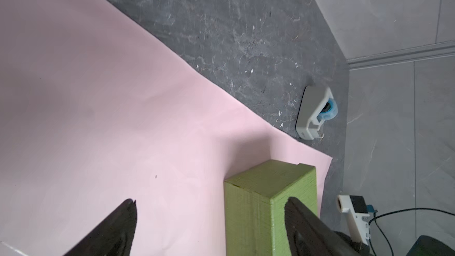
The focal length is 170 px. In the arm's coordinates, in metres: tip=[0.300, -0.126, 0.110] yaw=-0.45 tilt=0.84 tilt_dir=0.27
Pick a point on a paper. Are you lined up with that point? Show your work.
Paper: at (96, 123)
Where the gripper would land if lowered vertically: (142, 169)
Error right in the picture ~ -0.040 m
Error up in the picture ~ 0.044 m
Picture right, in the arm's axes = (cos(yaw), sin(yaw)) = (cos(-0.45), sin(-0.45)) = (0.900, -0.435)
Picture up, in the arm's axes = (-sin(yaw), cos(yaw)) = (0.435, 0.900)
Move = error right * picture right + error up * picture up = -0.040 * (0.900, -0.435) + 0.044 * (0.435, 0.900) = (-0.017, 0.057) m
Goal = tip + move = (0.300, -0.126) + (-0.017, 0.057) = (0.283, -0.069) m
Length of the move = sqrt((-0.017)**2 + 0.057**2) = 0.059 m
Lined up (within 0.02 m)? 0.059 >= 0.02, so no
